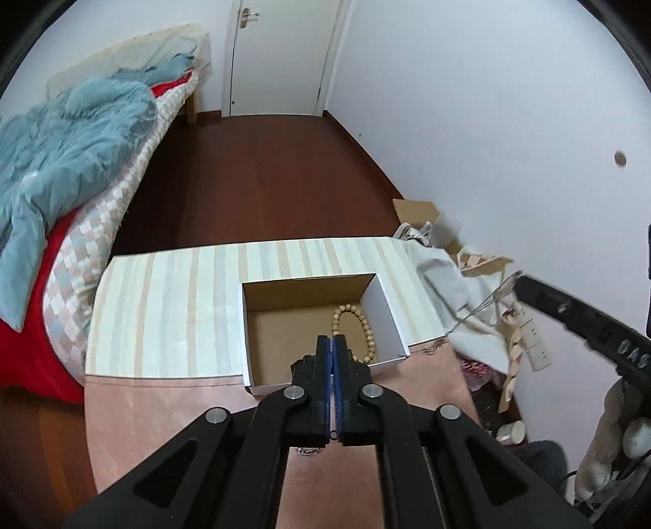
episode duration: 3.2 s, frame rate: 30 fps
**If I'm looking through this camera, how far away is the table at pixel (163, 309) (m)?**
It's roughly 0.30 metres from the lens.

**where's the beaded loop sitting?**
The beaded loop is inside the open cardboard box, leaning against its side.

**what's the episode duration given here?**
The episode duration is given as 3.2 s.

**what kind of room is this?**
It looks like a bedroom with a dark wood floor and pale walls.

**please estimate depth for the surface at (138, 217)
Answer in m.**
It's 0.92 metres away.

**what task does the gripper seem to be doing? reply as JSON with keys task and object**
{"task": "picking up or placing", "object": "beaded bracelet"}

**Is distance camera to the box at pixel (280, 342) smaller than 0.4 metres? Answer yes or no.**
Yes.

